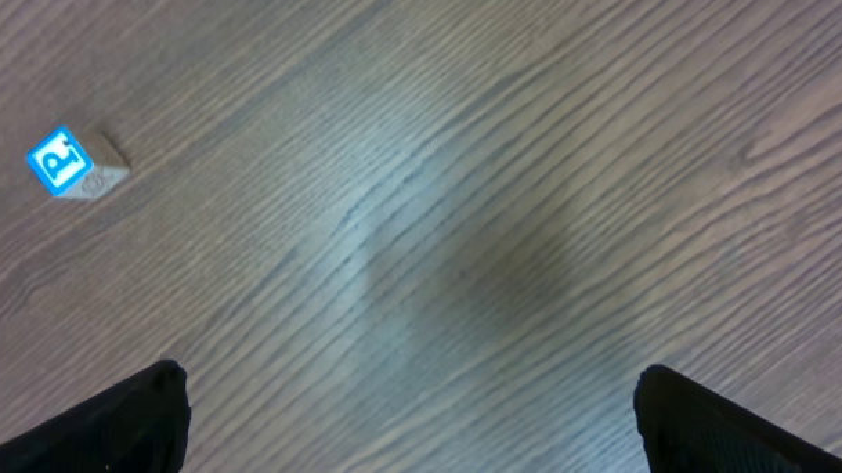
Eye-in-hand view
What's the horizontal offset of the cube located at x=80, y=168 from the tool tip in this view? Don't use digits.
eight inches left
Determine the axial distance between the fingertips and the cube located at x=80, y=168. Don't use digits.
seven inches
